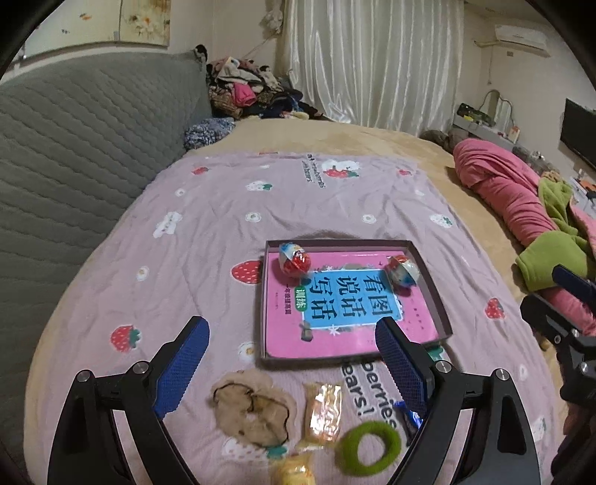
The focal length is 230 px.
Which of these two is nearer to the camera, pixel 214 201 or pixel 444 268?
pixel 444 268

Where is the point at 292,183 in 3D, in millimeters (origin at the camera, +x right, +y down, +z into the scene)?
(-4, -207, 640)

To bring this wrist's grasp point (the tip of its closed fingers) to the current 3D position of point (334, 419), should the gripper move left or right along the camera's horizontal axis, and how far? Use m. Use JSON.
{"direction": "right", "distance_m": 0.048}

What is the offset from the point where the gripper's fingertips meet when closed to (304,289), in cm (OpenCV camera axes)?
(1.7, 2.4, 26.3)

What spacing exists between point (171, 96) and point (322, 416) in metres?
1.297

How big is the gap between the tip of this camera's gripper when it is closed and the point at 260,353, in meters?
0.184

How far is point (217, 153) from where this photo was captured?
0.851 meters

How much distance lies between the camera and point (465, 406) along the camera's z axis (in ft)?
0.175

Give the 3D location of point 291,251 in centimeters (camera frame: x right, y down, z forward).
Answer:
(-0.4, -0.7, 38.6)

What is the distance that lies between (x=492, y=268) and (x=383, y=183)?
42.4 cm

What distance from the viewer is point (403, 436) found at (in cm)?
20.8

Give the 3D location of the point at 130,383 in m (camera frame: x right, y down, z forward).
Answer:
(-0.059, 0.046, 0.058)

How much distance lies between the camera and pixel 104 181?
19.22 inches

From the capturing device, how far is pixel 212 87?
50.78 inches

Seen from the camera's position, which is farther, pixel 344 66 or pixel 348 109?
pixel 348 109

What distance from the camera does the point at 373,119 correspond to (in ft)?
7.137

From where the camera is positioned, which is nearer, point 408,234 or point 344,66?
point 408,234

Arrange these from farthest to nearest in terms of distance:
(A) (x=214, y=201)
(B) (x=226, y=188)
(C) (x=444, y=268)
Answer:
1. (B) (x=226, y=188)
2. (A) (x=214, y=201)
3. (C) (x=444, y=268)

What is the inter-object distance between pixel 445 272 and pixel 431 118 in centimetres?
284.8

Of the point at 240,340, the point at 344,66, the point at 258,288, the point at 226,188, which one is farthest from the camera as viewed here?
the point at 344,66

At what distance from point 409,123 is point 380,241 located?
2.664m

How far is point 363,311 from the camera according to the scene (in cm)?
36.2

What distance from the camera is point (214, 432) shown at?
211mm

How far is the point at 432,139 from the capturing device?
134.5cm

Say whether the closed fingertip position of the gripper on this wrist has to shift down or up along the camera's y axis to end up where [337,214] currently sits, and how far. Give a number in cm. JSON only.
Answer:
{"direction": "up", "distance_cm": 13.1}

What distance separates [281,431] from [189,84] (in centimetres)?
152.2

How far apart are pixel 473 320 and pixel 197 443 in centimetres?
49.6
